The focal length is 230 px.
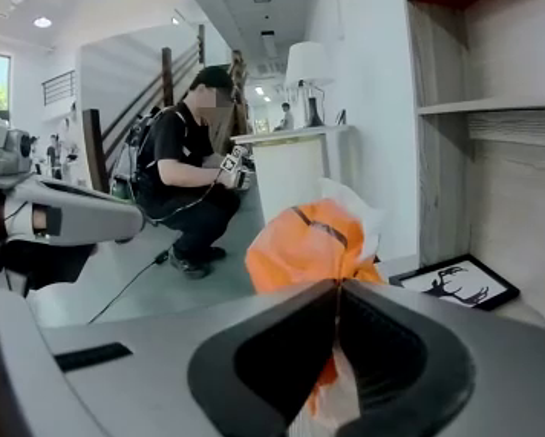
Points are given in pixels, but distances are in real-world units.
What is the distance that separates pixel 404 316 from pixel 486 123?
16.71 inches

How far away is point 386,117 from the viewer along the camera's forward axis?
71.1cm

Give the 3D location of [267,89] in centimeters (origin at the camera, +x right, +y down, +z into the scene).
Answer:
(-21.0, -238.4, 401.7)

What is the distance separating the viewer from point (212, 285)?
1490 mm

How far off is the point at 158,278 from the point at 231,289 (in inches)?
25.96

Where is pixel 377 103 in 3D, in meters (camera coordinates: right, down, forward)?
(0.397, -0.452, 0.768)

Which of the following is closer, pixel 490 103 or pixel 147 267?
pixel 490 103

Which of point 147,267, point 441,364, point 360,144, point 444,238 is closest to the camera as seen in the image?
point 441,364

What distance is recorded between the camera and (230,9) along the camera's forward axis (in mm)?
2503

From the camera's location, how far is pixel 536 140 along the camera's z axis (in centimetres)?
17.6

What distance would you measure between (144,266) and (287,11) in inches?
138.63

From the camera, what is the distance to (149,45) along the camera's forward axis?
10.833 ft

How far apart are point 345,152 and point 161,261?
1.655 metres

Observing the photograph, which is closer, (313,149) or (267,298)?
(267,298)

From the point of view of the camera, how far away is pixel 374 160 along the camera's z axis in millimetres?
936

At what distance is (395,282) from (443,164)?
251 millimetres

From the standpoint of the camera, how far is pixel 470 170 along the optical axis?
332mm

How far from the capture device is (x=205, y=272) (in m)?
1.595

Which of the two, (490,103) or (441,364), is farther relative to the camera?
(490,103)

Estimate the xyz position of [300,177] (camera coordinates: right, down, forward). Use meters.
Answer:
(0.109, -0.164, 0.921)

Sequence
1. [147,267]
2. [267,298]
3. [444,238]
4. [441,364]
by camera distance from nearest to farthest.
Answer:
[441,364] → [267,298] → [444,238] → [147,267]

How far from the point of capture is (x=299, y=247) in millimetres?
148

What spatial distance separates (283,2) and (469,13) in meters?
3.264
